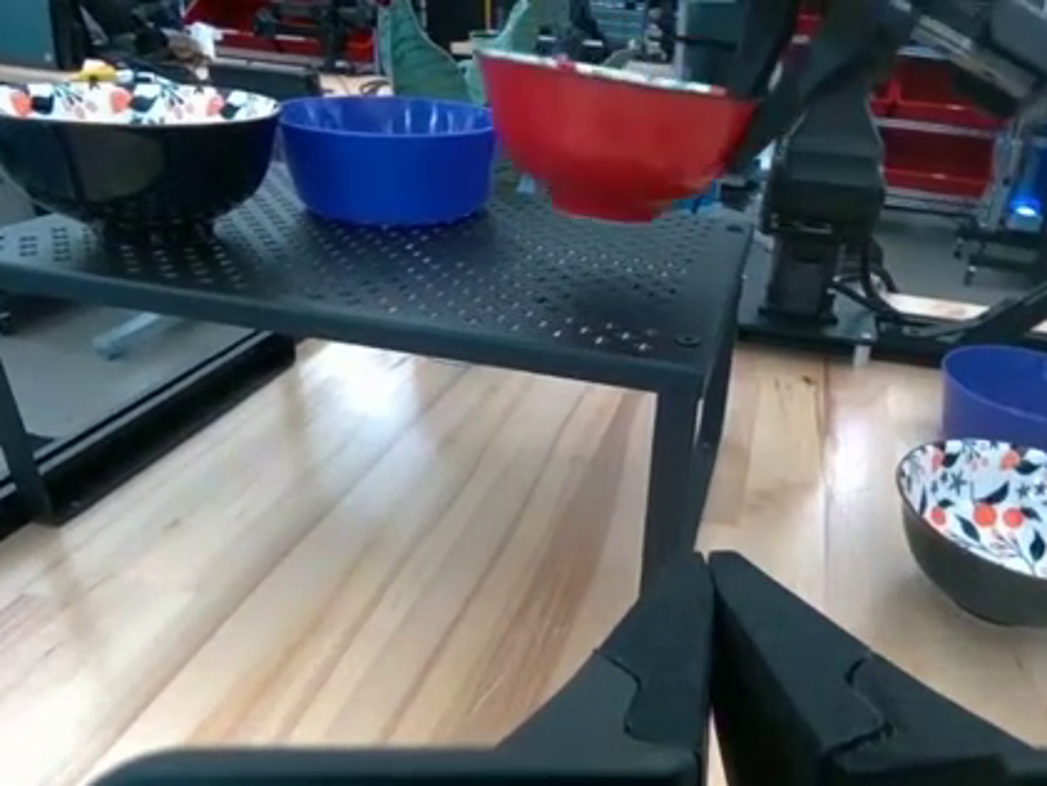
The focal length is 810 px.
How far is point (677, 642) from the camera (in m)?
0.08
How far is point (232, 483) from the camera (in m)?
0.43
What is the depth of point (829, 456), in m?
0.51
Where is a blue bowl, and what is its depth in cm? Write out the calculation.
Position in the image: (386, 152)
Edges: (287, 161), (493, 161)
Apparent size = 493 - 287 = 206 px
Physical size ≈ 9.8 cm
Depth = focal length · physical size / apparent size = 810 · 9.8 / 206 = 38.5 cm
